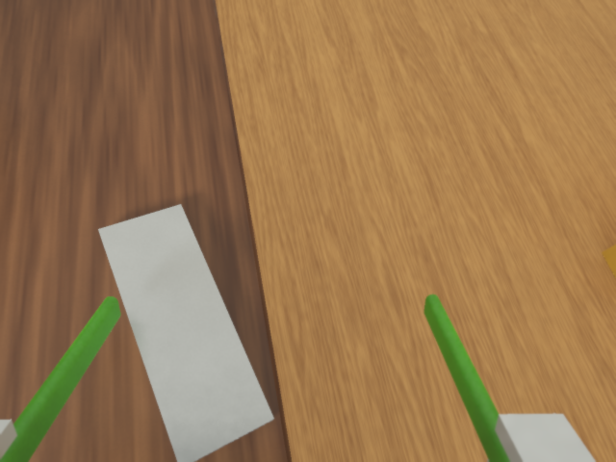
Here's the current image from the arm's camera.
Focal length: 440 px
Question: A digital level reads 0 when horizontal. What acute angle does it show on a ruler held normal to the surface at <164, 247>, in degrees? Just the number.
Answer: 90

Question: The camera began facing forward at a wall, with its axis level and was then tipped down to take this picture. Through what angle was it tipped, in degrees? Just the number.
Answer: 59

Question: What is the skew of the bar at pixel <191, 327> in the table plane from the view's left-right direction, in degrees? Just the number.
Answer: 63

